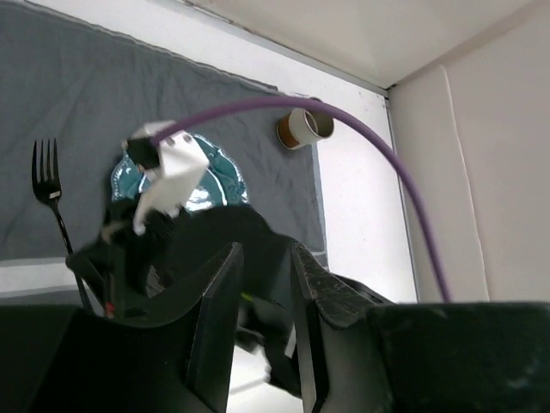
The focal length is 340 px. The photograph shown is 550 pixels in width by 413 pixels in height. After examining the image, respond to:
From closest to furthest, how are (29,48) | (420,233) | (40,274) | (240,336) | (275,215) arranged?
1. (240,336)
2. (40,274)
3. (29,48)
4. (275,215)
5. (420,233)

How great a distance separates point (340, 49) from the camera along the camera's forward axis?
0.76 metres

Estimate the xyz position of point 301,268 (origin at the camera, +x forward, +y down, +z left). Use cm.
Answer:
(10.8, 1.8, -0.8)

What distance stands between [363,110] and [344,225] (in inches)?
12.72

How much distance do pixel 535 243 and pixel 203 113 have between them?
0.72 meters

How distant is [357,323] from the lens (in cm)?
4.0

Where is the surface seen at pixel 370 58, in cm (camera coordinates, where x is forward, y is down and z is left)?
(80.7, -37.0, -22.6)

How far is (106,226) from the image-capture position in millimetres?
244

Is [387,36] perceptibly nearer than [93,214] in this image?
No

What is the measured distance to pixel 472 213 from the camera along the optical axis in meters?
0.80

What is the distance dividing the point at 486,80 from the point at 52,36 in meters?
0.86

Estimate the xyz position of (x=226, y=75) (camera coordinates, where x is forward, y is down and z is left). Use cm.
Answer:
(57.9, -23.5, 8.8)

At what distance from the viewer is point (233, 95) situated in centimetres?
58.1

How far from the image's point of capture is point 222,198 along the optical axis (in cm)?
52.4

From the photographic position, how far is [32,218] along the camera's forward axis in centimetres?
36.8

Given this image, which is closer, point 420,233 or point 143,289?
point 143,289

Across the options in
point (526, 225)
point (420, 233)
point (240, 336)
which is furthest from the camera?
point (420, 233)

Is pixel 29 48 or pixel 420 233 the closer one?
pixel 29 48

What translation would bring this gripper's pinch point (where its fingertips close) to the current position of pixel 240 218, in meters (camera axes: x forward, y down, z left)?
(0.030, -0.012, 0.014)

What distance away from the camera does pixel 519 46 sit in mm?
730

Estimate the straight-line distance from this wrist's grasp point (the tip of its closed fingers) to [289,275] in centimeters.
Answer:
2.4

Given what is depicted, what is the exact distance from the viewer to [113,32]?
46.8 cm

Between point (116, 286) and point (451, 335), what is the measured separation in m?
0.26

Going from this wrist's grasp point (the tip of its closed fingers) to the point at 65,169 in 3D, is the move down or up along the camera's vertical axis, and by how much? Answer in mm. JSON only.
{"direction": "up", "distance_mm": 66}

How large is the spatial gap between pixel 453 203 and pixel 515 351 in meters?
0.91

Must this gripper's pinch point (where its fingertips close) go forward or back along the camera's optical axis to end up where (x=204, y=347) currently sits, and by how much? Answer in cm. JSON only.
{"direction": "back", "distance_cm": 7.5}

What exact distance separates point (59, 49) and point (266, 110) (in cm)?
32.7
